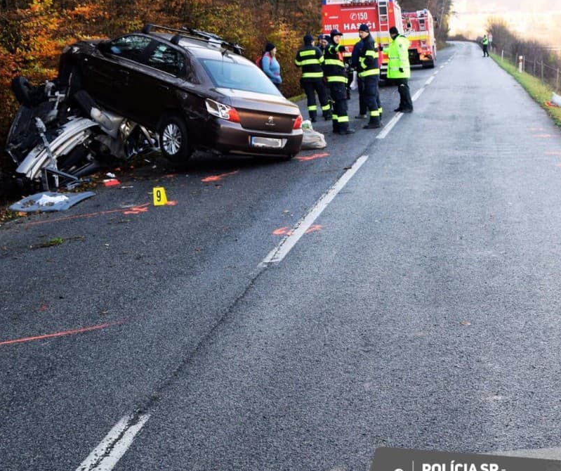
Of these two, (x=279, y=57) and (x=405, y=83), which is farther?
(x=279, y=57)

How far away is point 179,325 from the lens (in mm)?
5144

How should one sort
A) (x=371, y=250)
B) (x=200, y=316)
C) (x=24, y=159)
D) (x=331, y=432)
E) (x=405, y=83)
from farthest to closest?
(x=405, y=83), (x=24, y=159), (x=371, y=250), (x=200, y=316), (x=331, y=432)

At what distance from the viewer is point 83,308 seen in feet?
18.5

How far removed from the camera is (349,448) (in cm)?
348

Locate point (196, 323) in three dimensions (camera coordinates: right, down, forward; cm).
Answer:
(-58, 61, 515)

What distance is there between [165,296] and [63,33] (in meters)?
10.3

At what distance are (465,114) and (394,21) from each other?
10.7m

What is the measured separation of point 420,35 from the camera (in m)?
37.6

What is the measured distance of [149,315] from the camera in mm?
5371

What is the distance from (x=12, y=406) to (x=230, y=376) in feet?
3.99

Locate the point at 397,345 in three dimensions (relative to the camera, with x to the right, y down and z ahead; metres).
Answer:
(0.73, 0.68, 4.62)

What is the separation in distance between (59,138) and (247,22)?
664 inches

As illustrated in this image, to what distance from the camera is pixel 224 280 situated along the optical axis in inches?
240

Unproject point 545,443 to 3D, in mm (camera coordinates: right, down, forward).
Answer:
(1218, 955, 3431)

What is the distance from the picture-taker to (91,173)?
38.7 feet

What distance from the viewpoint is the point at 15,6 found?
14.6m

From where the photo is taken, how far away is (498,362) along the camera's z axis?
4330 millimetres

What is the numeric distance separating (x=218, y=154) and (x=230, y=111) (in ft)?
2.27

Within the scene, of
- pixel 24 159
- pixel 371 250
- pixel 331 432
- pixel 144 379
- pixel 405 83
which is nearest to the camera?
pixel 331 432

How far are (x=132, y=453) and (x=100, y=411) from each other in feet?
1.68

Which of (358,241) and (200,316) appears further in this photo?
(358,241)

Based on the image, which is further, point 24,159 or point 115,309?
point 24,159
